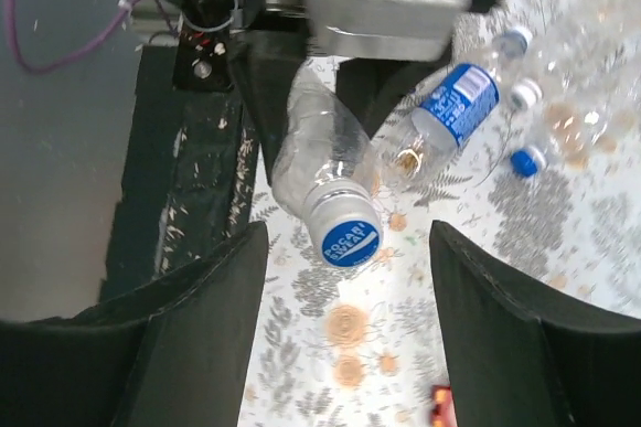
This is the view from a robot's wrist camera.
**Question:** From the camera's view, to catch the blue cap seen at (x=525, y=167) before it topples sideways into the white cap seen at (x=342, y=220), put the support on its left or right side?
1. left 2. right
**Answer:** 1. left

**Question:** Would sliding the blue cap seen at (x=525, y=167) a little rightward in the image bring it nearer to the white cap seen at (x=342, y=220)?
1. no 2. yes
**Answer:** 1. no

**Question:** If this photo were converted to a disparity image with closer points shown lighter, which would be darker, the white cap seen at (x=342, y=220) or the blue cap seen at (x=525, y=167)?
1. the white cap 2. the blue cap
**Answer:** 2. the blue cap

